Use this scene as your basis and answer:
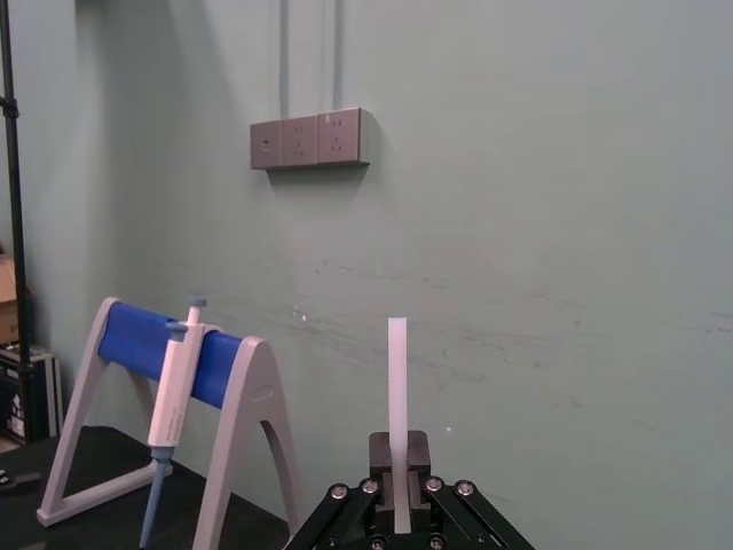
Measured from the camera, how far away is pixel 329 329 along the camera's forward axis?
85.3 centimetres

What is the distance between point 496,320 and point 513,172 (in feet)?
0.707

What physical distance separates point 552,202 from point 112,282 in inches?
47.35

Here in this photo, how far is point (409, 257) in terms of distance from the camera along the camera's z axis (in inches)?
29.29

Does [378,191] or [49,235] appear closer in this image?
[378,191]

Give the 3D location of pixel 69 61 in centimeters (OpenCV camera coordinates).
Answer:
(-89.2, -65.4, 132.1)

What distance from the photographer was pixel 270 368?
17.12 inches

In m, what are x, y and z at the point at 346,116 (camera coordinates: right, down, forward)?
(-0.041, -0.274, 0.743)

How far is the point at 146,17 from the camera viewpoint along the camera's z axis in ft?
3.581

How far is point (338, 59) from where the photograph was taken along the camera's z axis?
0.788 meters

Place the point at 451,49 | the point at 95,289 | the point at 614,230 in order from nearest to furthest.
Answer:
the point at 614,230 → the point at 451,49 → the point at 95,289

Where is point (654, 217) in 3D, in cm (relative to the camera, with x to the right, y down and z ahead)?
(34.7, -8.0, 54.8)

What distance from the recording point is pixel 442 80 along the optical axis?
0.686m

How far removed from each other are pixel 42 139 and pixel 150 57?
0.654 metres

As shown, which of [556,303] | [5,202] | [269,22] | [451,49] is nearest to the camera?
[556,303]

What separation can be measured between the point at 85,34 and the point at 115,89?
0.226m

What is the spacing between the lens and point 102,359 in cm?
57.1

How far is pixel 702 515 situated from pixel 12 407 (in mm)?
1857

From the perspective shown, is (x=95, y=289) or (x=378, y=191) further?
(x=95, y=289)

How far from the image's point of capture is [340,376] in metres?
0.846

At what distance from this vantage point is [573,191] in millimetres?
597

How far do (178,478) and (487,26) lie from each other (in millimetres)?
795
